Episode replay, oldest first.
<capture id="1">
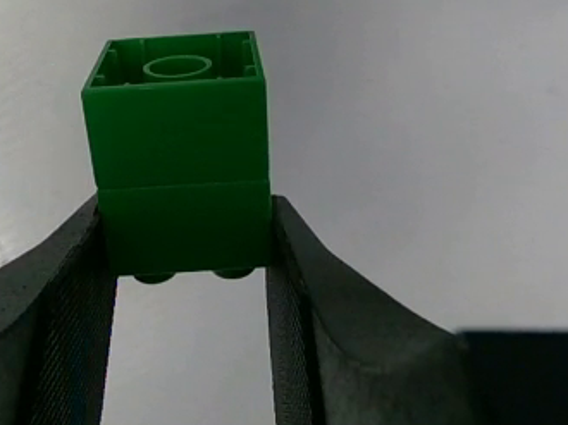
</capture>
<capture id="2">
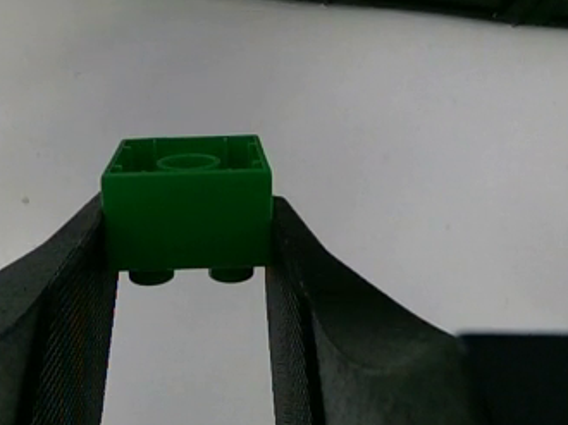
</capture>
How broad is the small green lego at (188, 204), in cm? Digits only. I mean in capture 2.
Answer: 3.3
